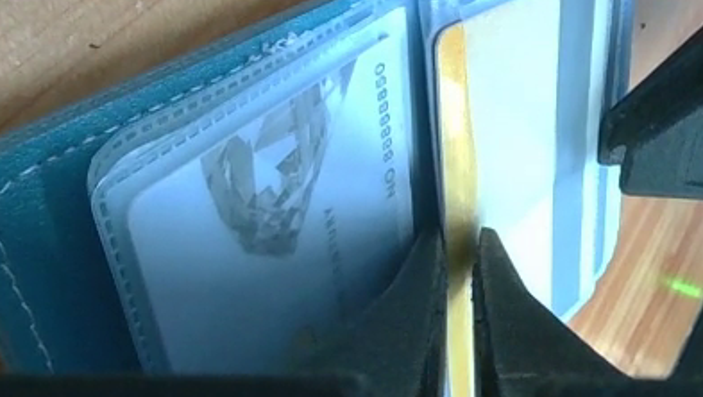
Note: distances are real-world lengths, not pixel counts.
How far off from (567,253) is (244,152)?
4.10 inches

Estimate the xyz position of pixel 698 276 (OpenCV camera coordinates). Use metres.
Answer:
(0.162, 0.037, 0.345)

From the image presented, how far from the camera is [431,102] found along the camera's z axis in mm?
132

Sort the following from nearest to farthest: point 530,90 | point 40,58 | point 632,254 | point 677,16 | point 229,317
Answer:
1. point 40,58
2. point 229,317
3. point 530,90
4. point 677,16
5. point 632,254

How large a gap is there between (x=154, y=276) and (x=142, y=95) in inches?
0.88

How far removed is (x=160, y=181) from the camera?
3.81 inches

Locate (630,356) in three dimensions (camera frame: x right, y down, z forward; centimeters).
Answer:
(10.8, 6.2, 29.2)

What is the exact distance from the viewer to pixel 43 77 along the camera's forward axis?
9.2 centimetres

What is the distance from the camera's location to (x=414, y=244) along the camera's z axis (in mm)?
136

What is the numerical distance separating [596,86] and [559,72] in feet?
0.06

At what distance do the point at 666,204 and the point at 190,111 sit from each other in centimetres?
23.0

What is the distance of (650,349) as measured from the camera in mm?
314

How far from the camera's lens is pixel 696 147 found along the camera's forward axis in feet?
0.51

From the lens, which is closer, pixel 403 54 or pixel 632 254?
pixel 403 54

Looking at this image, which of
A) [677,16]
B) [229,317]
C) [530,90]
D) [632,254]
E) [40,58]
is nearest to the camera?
[40,58]

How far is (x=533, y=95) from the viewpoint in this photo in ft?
0.50

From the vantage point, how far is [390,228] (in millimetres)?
135

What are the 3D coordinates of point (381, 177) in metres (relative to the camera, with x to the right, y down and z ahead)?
(0.005, -0.004, 0.130)

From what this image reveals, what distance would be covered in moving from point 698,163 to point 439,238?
0.214 ft

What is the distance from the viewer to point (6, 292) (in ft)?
0.30

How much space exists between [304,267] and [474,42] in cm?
4.9

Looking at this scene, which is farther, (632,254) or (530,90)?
(632,254)
